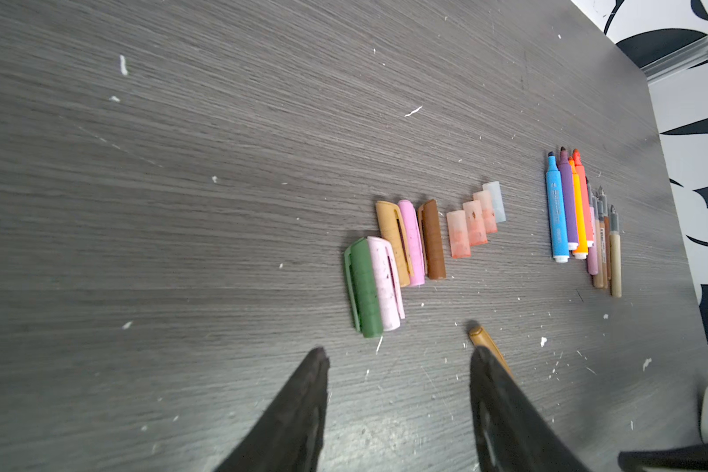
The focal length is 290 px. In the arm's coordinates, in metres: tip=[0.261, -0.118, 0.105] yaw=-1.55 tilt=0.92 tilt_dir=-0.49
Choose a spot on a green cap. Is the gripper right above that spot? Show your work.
Green cap: at (358, 258)
Going straight down, the gripper lands at: (304, 336)
Gap right in the image ≈ 0.028 m
Gap up in the image ≈ 0.042 m
Image right, in the arm's axes = (cos(yaw), sin(yaw)) = (cos(-1.55), sin(-1.55)) = (0.021, -1.000)
Image up, in the arm's axes = (-sin(yaw), cos(yaw)) = (1.000, 0.021)
Move = gap right × image right + gap up × image up = 0.028 × (0.021, -1.000) + 0.042 × (1.000, 0.021) = (0.043, -0.027) m
Goal = tip + move = (0.261, -0.118) + (0.043, -0.027) = (0.304, -0.145) m
Distance to move = √(0.043² + (-0.027)²) = 0.051 m
Lined up (within 0.02 m)? 0.051 ≥ 0.02, so no
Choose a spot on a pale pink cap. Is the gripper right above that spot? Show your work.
Pale pink cap: at (457, 227)
Going straight down, the gripper lands at: (304, 336)
Gap right in the image ≈ 0.116 m
Gap up in the image ≈ 0.071 m
Image right, in the arm's axes = (cos(yaw), sin(yaw)) = (cos(-1.55), sin(-1.55)) = (0.021, -1.000)
Image up, in the arm's axes = (-sin(yaw), cos(yaw)) = (1.000, 0.021)
Move = gap right × image right + gap up × image up = 0.116 × (0.021, -1.000) + 0.071 × (1.000, 0.021) = (0.073, -0.115) m
Goal = tip + move = (0.261, -0.118) + (0.073, -0.115) = (0.334, -0.233) m
Distance to move = √(0.073² + (-0.115)²) = 0.136 m
Lined up (within 0.02 m)? 0.136 ≥ 0.02, so no
